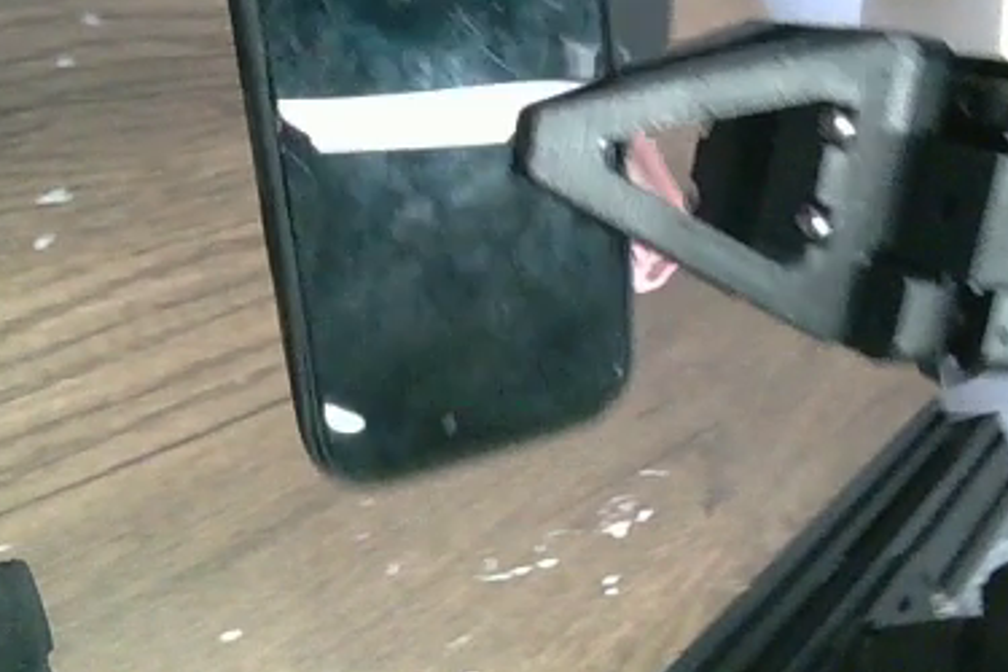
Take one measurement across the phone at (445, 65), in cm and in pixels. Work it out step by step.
True span ≈ 7.4 cm
Endpoints: (242, 91), (610, 45)
Span in pixels = sqrt((610 - 242)^2 + (91 - 45)^2) = 371 px
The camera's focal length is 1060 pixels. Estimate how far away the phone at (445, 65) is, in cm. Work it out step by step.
Depth = focal length * true span / span in pixels = 1060 * 7.4 / 371 = 21.1 cm
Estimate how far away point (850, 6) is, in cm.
80.0
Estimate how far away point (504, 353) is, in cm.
22.1
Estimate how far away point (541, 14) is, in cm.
21.0
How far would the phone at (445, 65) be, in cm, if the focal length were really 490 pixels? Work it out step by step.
Depth = focal length * true span / span in pixels = 490 * 7.4 / 371 = 9.8 cm
